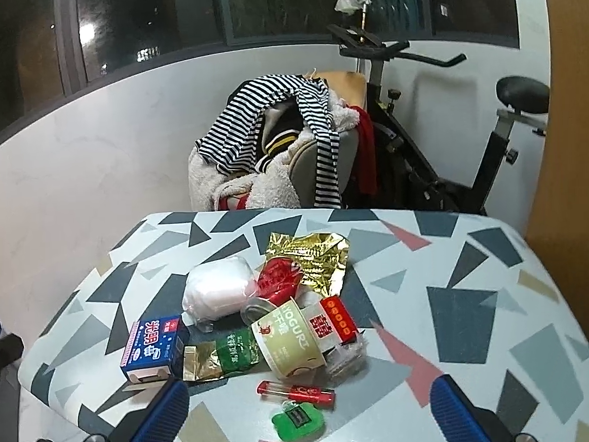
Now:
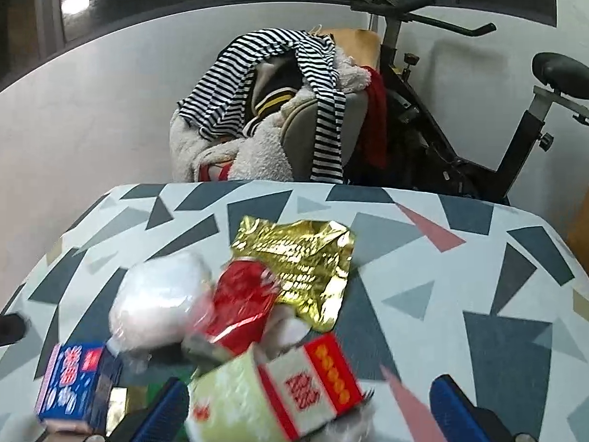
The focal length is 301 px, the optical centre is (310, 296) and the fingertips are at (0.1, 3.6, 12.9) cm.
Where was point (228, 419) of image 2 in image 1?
[282, 330]
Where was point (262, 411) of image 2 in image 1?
[301, 326]
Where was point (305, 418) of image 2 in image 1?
[323, 342]
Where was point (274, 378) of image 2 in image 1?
[304, 319]
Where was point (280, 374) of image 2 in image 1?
[307, 316]
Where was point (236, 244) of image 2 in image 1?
[268, 251]
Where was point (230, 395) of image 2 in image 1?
[282, 318]
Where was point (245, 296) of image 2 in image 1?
[279, 279]
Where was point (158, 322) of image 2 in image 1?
[223, 299]
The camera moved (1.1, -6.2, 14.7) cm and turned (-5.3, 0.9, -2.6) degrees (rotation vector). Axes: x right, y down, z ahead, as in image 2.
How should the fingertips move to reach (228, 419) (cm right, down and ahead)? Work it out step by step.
Same point in image 1: (282, 330)
Lens distortion: too large to triangulate
Estimated depth ≈ 15.0 cm
Right of the camera ≈ -4.5 cm
Down from the camera ≈ 6.7 cm
From the fingertips = (right, down, depth) - fingertips = (-4.5, 6.7, 15.0) - (0.1, 3.6, 12.9) = (-4.6, 3.1, 2.1) cm
Between the fingers? no
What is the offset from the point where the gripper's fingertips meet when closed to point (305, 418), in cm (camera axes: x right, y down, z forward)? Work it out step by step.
Same point in image 1: (323, 342)
Lens distortion: small
Corrected for the turn = (323, 342) rotated by (5.3, -0.9, 2.6) degrees = (317, 314)
Parallax in y = 314 - 418 = -104 px
Pixels from centre = 314 - 296 = 18 px
Depth = (focal length * move down - pixels from centre * move ahead) / parallax = (301 * (-6.2) - 18 * 14.7) / (-104) = (-1866.2 - 264.6) / (-104) = -2130.8 / (-104) = 20.5 cm
Right of the camera ≈ -0.3 cm
Down from the camera ≈ 8.9 cm
From the fingertips = (right, down, depth) - fingertips = (-0.3, 8.9, 20.5) - (0.1, 3.6, 12.9) = (-0.4, 5.3, 7.6) cm
Between the fingers? no
